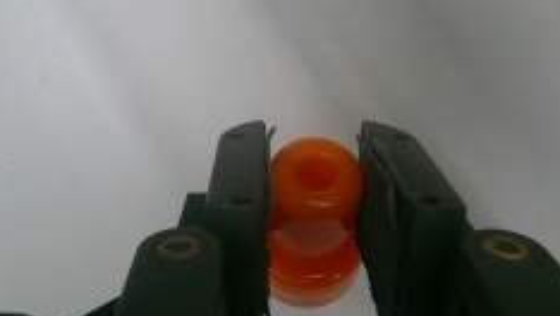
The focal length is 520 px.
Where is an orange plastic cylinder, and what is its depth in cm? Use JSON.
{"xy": [317, 173], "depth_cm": 9.8}
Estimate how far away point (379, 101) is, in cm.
15.7
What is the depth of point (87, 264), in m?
0.157
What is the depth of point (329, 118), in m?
0.157
